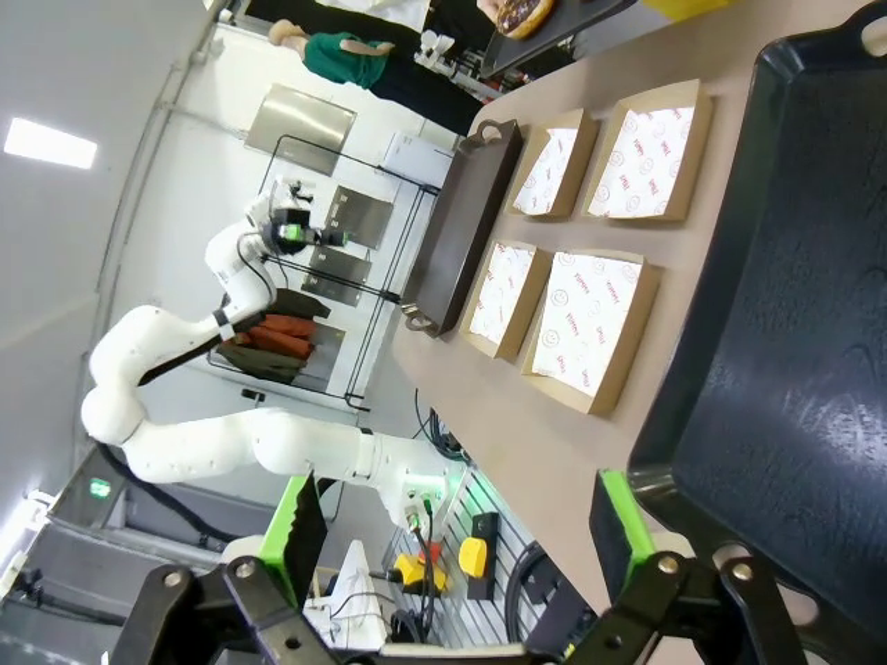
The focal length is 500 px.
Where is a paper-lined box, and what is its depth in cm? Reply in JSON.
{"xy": [509, 287], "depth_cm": 63.1}
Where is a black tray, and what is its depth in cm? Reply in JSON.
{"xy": [758, 453], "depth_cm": 27.5}
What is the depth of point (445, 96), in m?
2.55
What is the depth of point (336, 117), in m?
3.79
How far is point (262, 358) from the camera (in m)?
4.04
